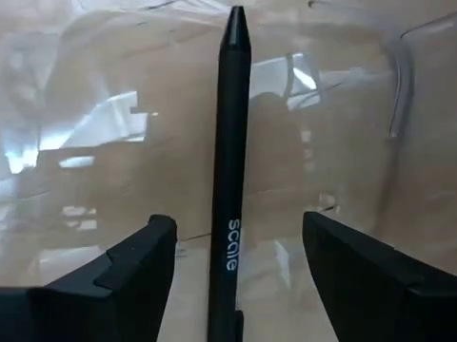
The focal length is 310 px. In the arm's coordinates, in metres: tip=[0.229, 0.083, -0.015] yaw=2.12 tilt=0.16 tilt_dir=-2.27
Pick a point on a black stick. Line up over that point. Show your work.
Black stick: at (225, 323)
Going straight down, the gripper lands at: (242, 227)
Gap right in the picture ≈ -0.006 m
Gap up in the picture ≈ -0.033 m
Picture right, in the arm's axes = (cos(yaw), sin(yaw)) = (cos(2.12), sin(2.12)) = (-0.522, 0.853)
Picture up, in the arm's axes = (-sin(yaw), cos(yaw)) = (-0.853, -0.522)
Move = gap right × picture right + gap up × picture up = -0.006 × (-0.522, 0.853) + (-0.033) × (-0.853, -0.522) = (0.031, 0.012) m
New position = tip + move = (0.229, 0.083) + (0.031, 0.012) = (0.260, 0.095) m
Length of the move = √(0.031² + 0.012²) = 0.033 m
Lined up before moving (within 0.02 m)? 0.033 ≥ 0.02, so no
